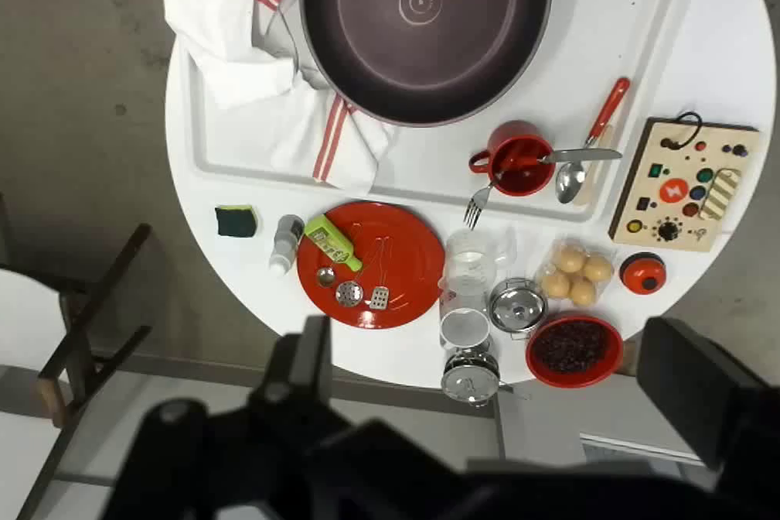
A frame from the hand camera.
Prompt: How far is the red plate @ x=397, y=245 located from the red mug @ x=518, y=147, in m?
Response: 0.256 m

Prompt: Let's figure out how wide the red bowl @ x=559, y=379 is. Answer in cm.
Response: 15.5 cm

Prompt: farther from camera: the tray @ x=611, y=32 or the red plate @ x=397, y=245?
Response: the red plate

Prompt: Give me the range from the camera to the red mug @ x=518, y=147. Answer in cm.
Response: 78.4 cm

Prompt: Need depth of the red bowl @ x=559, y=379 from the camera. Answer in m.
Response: 0.968 m

